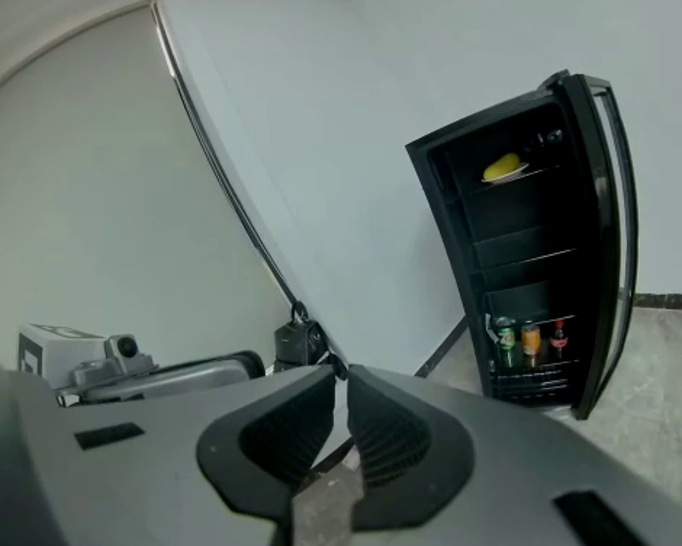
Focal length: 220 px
Distance of the spot at (504, 167) from the lens? Reply in plain English. I'd estimate 0.474 m.
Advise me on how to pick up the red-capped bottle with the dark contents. Grip it gently around the middle, keeping it upright.
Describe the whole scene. A gripper with black jaws points into a room with pale walls and a grey floor. On the right, a black fridge stands with its door open, with yellow food on a plate on an upper shelf and drinks lower down. On the left are a white box, some grey equipment and a black object near a dark strip along the wall.
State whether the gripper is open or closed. The gripper's jaws are nearly closed, with only a narrow gap between their tips.
